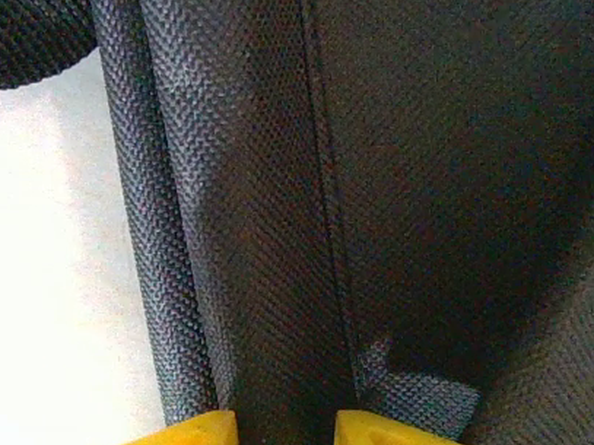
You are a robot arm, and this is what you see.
Question: what depth is the surface at 136,15 at
A rough figure will do.
Answer: It's about 3 inches away.

Question: What depth would a depth sensor at the camera report for the surface at 29,181? A rough figure will do.
Answer: The depth is 4 inches.

Question: Can you tell how far the surface at 91,377 is from the camera? A rough figure will do.
Answer: It's about 5 inches away.

